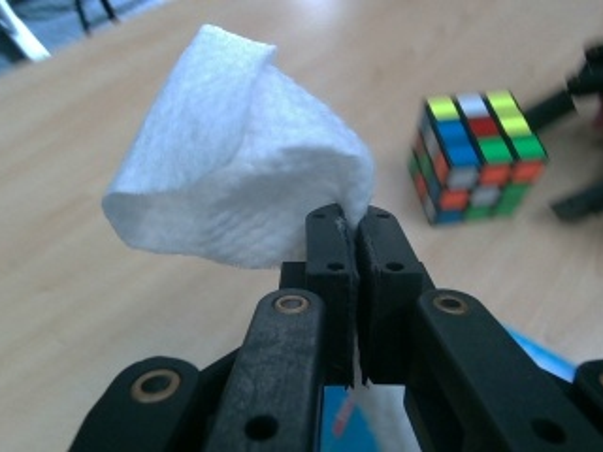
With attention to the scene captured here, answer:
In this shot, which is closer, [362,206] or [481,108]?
[362,206]

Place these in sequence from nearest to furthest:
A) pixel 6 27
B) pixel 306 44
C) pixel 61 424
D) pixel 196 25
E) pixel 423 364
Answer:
1. pixel 423 364
2. pixel 61 424
3. pixel 306 44
4. pixel 196 25
5. pixel 6 27

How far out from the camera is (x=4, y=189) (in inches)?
11.87

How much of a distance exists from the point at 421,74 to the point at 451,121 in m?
0.134

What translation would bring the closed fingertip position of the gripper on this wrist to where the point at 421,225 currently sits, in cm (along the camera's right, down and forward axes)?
(6.5, -0.7, 15.2)

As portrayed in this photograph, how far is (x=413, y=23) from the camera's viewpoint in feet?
1.285

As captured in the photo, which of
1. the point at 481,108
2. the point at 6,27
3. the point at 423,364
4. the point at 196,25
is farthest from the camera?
the point at 6,27

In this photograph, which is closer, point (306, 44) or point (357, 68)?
point (357, 68)

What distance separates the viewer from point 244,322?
0.768ft

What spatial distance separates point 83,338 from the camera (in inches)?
9.24

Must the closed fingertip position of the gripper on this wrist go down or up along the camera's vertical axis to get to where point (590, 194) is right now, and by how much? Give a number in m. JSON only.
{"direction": "up", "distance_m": 0.025}

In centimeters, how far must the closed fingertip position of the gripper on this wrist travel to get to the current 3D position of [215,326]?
14.5

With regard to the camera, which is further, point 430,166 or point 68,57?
point 68,57

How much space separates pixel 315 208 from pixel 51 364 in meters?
0.201

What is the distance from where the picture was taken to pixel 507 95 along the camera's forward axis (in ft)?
0.802

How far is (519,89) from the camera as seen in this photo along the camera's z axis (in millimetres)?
332

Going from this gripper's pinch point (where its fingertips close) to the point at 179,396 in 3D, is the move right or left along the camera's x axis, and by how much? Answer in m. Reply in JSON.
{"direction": "left", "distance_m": 0.028}

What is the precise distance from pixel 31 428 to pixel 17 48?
1690mm

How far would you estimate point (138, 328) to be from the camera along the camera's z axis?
23.6 centimetres

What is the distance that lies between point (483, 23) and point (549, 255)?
0.834ft

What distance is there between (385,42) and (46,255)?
12.92 inches

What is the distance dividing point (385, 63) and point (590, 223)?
0.208 meters

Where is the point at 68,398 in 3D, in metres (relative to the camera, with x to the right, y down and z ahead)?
(-0.123, 0.091, 0.217)

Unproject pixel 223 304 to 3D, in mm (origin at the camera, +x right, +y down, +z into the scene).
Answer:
(-46, 46, 241)

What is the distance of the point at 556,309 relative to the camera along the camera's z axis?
227 mm

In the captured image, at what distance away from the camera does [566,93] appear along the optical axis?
0.269m

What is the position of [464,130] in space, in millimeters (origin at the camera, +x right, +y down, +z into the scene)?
(93, -54, 230)
